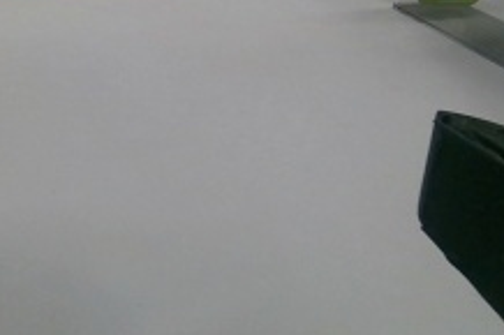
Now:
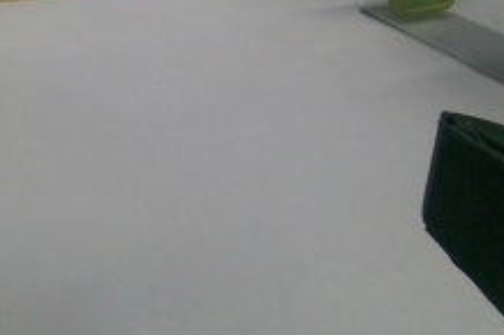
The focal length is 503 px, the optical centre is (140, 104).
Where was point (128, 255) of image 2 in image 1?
[167, 231]
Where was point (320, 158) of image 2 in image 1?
[356, 147]
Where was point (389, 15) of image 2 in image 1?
[423, 11]
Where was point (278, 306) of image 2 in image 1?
[321, 290]
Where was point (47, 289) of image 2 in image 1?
[87, 261]
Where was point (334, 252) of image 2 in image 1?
[374, 241]
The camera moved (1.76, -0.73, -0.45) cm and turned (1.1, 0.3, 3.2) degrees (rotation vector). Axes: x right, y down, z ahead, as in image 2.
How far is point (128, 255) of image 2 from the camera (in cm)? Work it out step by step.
Same point in image 1: (167, 231)
Lens distortion: small
With the camera's turn undone = (167, 231) rotated by (-1.1, -0.3, -3.2) degrees = (172, 240)
Shift in x = 172 - 128 = 44 px
Pixels from centre = 172 - 140 = 32 px
Depth = (focal length * move right - pixels from centre * move ahead) / shift = (503 * 1.76 - 32 * (-0.45)) / 44 = (885.28 - (-14.4)) / 44 = 899.68 / 44 = 20.4 cm
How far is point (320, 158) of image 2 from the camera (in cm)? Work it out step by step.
Same point in image 1: (356, 147)
Lens distortion: small
With the camera's turn undone = (356, 147) rotated by (-1.1, -0.3, -3.2) degrees = (356, 145)
Shift in x = 356 - 320 = 36 px
Pixels from centre = 356 - 140 = 216 px
Depth = (focal length * move right - pixels from centre * move ahead) / shift = (503 * 1.76 - 216 * (-0.45)) / 36 = (885.28 - (-97.2)) / 36 = 982.48 / 36 = 27.3 cm
